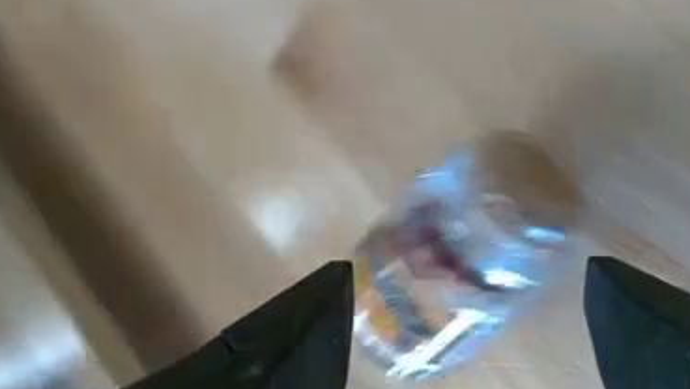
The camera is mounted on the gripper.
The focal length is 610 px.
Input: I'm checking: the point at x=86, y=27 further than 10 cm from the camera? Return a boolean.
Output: True
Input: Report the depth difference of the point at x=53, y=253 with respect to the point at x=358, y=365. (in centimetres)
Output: The depth gap between the point at x=358, y=365 and the farther point at x=53, y=253 is 3.6 cm.
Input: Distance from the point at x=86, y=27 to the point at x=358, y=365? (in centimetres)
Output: The point at x=358, y=365 and the point at x=86, y=27 are 17.3 cm apart.
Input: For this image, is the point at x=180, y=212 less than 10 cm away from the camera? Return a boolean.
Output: False
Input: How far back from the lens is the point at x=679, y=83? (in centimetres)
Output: From where the picture was taken, the point at x=679, y=83 is about 12.4 cm away.
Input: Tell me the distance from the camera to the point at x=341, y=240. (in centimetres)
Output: The point at x=341, y=240 is at a depth of 20.2 cm.
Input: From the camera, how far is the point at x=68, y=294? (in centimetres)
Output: The photo places the point at x=68, y=294 at a depth of 24.5 cm.
